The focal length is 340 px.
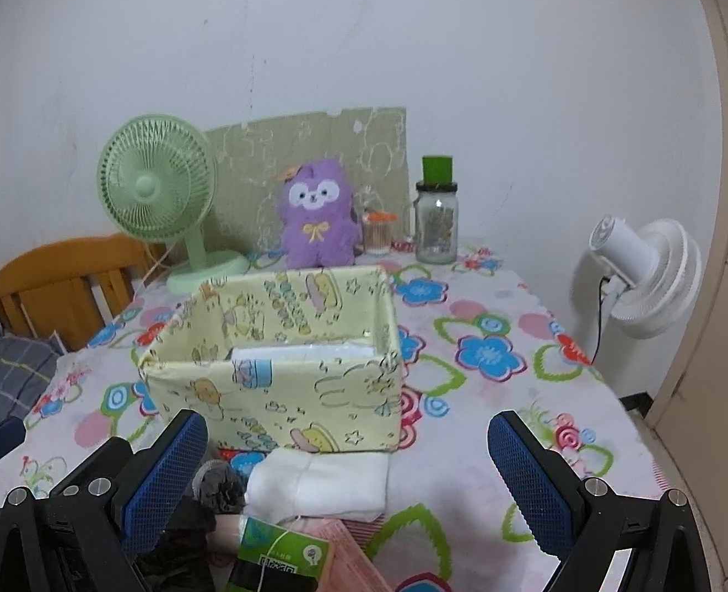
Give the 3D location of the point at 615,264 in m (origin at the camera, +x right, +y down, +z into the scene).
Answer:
(0.533, -0.075, 0.572)

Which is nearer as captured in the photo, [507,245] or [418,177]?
[418,177]

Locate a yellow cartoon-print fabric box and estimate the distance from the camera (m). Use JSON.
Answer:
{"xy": [278, 364], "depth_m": 0.208}

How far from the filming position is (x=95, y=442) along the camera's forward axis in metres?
0.248

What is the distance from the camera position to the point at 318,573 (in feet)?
0.444

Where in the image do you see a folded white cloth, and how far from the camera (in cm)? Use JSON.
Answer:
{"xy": [322, 483], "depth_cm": 19.1}

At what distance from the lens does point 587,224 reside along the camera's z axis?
0.698m

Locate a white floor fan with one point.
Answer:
(642, 281)

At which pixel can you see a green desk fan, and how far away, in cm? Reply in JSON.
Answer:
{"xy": [160, 198], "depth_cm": 43.4}

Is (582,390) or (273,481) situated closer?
(273,481)

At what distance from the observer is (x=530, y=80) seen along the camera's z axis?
553 millimetres

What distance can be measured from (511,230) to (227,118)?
2.143 ft

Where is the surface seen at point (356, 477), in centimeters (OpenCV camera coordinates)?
(-0.4, 12.1, 20.4)

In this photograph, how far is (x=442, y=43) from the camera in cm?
52.6

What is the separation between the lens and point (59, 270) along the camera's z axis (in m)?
0.662

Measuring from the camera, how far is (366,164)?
0.646 meters

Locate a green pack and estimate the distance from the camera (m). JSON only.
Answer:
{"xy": [278, 574], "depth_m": 0.133}

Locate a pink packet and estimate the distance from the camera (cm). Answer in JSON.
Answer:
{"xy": [361, 579], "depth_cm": 14.7}

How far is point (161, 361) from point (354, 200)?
20.77 inches

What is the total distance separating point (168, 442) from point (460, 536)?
0.652ft

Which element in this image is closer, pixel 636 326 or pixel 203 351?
pixel 203 351

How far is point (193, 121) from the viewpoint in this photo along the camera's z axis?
577 millimetres

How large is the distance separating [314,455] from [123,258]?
0.718 m
